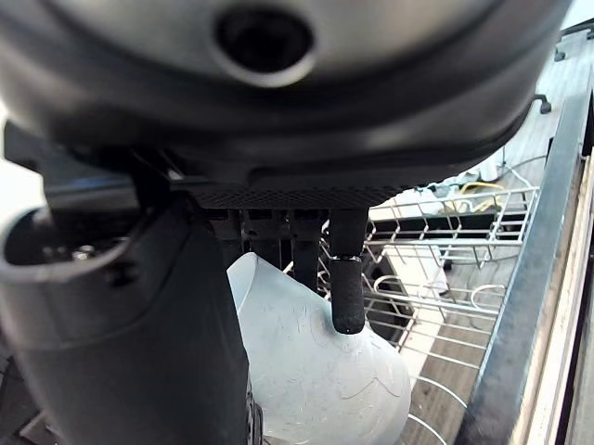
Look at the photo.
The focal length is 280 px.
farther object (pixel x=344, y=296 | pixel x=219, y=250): Pixel x=344, y=296.
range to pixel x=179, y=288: 5 cm.
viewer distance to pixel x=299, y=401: 12 cm.
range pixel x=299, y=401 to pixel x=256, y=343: 4 cm.
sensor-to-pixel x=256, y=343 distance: 11 cm.
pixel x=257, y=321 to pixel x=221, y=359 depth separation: 5 cm.
